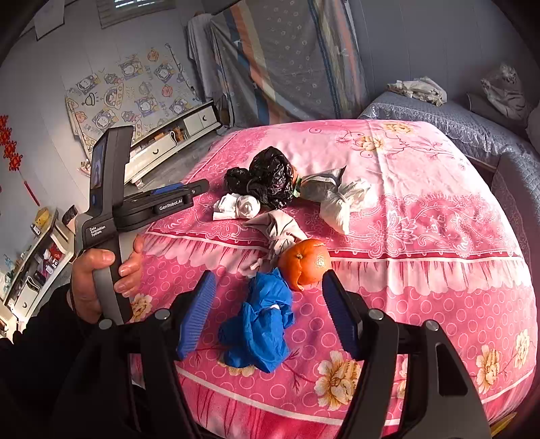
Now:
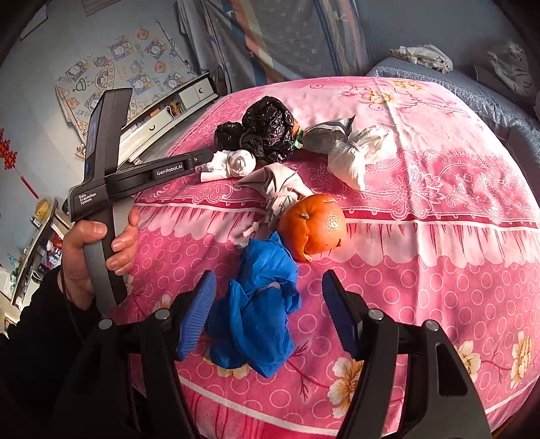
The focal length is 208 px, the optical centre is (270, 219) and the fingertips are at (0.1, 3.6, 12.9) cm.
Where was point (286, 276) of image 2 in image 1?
[284, 300]
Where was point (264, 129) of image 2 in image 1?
[268, 180]
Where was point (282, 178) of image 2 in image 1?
[282, 224]
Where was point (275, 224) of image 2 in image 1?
[276, 261]
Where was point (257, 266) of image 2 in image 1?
[262, 293]
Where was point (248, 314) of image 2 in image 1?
[256, 326]
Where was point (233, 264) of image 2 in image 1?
[241, 291]
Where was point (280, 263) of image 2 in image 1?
[279, 291]
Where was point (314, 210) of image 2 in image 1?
[306, 252]
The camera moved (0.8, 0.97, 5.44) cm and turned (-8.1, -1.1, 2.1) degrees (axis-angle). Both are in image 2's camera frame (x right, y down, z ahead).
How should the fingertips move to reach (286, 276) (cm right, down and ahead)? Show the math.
Same point in image 1: (284, 300)
Lens distortion: small
Without the rotation = (284, 300) rotated by (8.1, 1.1, -2.1) degrees = (290, 267)
Parallax in y = 267 − 276 = -9 px, too small to triangulate
Estimated depth ≈ 14.1 cm
Right of the camera = (x − centre x) × depth / focal length = (286 − 270) × 14.1 / 208 = 1.1 cm
Down from the camera = (y − centre y) × depth / focal length = (276 − 219) × 14.1 / 208 = 3.9 cm
From the fingertips = (right, down, depth) − fingertips = (1.1, 3.9, 14.1) − (0.1, 3.6, 12.9) = (1.0, 0.3, 1.2) cm
Between the fingers? maybe
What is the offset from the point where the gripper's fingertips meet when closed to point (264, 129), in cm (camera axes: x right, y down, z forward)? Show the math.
Same point in image 1: (268, 180)
Lens distortion: too large to triangulate
Estimated depth ≈ 23.8 cm
Right of the camera ≈ -0.7 cm
Down from the camera ≈ -11.0 cm
From the fingertips = (right, down, depth) − fingertips = (-0.7, -11.0, 23.8) − (0.1, 3.6, 12.9) = (-0.8, -14.6, 10.9) cm
Between the fingers? no
